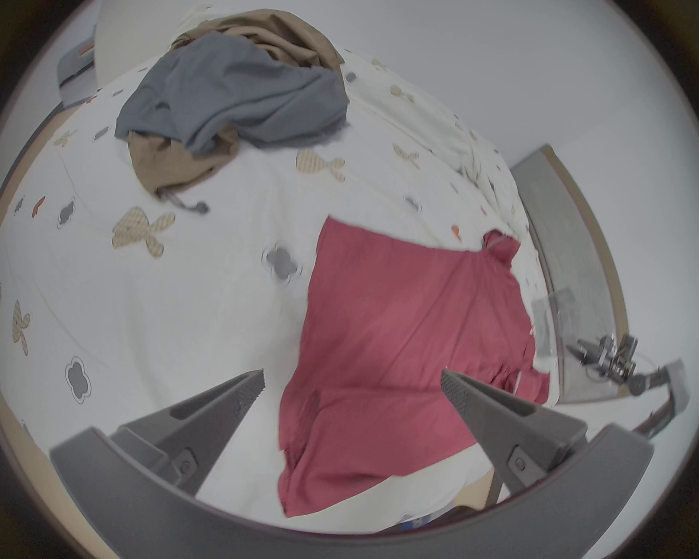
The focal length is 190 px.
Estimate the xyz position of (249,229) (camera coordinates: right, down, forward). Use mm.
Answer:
(-110, -56, 191)

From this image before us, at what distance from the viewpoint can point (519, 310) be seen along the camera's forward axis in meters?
0.407

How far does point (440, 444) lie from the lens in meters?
0.187

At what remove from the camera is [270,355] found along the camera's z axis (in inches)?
6.45

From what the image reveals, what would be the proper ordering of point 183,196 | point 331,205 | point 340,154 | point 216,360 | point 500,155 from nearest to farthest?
1. point 216,360
2. point 183,196
3. point 331,205
4. point 340,154
5. point 500,155

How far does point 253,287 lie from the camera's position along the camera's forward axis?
0.176 metres

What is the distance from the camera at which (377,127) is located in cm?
39.2

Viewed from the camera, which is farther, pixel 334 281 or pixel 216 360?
pixel 334 281

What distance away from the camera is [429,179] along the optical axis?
0.404 m

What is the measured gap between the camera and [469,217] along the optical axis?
1.441 ft

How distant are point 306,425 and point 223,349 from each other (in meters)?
0.102

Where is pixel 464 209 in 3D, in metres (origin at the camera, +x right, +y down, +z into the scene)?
(0.311, -0.192, 0.442)

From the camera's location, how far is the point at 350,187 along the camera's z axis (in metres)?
0.276

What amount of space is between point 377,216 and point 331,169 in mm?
106

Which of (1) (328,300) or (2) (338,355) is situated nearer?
(2) (338,355)

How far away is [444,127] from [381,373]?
2.231 ft

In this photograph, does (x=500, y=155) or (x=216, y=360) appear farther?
(x=500, y=155)

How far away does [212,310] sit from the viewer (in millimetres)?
152

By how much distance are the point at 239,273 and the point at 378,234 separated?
18.7cm

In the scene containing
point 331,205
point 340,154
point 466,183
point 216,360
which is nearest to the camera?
point 216,360

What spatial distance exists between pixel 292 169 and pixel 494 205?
0.702 metres

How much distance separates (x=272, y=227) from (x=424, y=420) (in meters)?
0.299

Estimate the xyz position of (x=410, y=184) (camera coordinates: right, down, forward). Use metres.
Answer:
(0.128, -0.198, 0.355)
